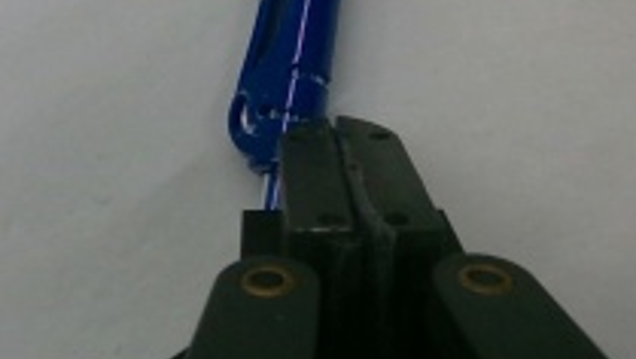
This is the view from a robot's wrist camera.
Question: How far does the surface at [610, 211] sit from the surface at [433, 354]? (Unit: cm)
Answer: 5.5 centimeters.

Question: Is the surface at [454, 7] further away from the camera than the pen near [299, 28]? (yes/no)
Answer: Yes.

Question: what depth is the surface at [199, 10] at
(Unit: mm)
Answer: 126 millimeters.

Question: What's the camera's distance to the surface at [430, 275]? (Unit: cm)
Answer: 7.4 centimeters.

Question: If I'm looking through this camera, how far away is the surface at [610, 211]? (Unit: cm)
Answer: 11.4 centimeters.

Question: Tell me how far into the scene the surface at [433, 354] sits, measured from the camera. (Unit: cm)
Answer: 7.5 centimeters.

